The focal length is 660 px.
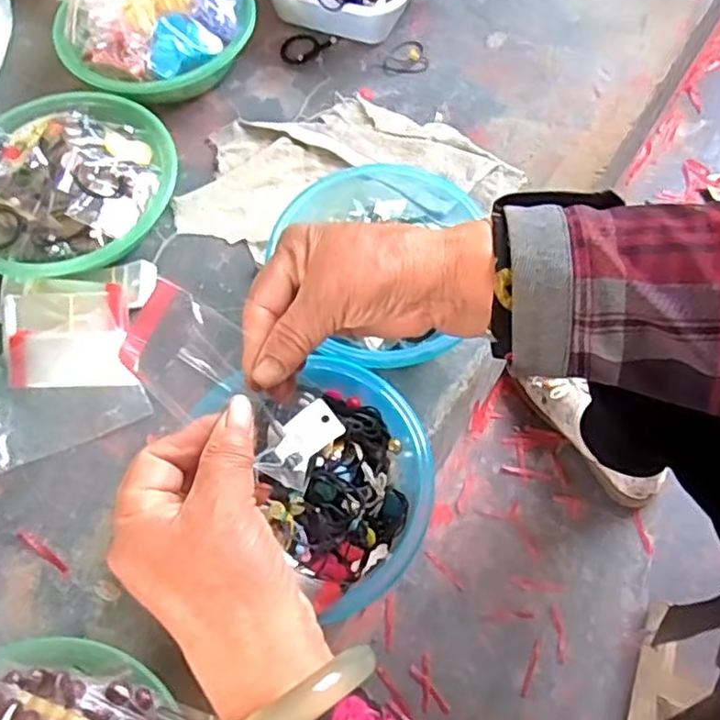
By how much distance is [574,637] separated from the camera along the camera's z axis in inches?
29.00

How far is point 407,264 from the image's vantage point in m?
0.32

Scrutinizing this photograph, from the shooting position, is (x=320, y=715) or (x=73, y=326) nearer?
(x=320, y=715)

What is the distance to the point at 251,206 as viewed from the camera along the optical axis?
771mm

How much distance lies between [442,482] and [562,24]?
0.64 metres

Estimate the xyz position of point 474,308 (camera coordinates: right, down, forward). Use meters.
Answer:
(0.059, -0.026, 0.334)

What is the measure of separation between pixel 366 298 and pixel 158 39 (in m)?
0.62

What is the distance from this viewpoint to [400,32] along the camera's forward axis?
0.88m

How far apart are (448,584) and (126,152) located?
0.61 meters

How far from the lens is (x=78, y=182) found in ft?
2.29

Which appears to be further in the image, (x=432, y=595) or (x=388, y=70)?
(x=388, y=70)

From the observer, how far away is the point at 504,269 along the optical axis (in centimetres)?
31.3

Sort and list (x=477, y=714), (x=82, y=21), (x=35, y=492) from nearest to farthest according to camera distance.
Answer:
(x=35, y=492) < (x=477, y=714) < (x=82, y=21)

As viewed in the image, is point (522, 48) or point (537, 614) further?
point (522, 48)

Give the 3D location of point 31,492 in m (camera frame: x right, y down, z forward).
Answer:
(-0.311, 0.126, 0.646)

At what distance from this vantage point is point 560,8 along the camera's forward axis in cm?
88.9

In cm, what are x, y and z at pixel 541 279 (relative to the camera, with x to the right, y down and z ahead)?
(8.7, -3.9, 30.9)

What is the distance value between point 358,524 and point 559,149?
1.678ft

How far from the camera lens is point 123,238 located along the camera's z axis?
2.295ft

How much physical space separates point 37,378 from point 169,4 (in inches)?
18.09

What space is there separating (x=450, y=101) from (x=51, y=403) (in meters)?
0.58

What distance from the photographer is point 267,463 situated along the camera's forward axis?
58.0 centimetres

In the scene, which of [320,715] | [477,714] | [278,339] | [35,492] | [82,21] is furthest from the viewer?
[82,21]
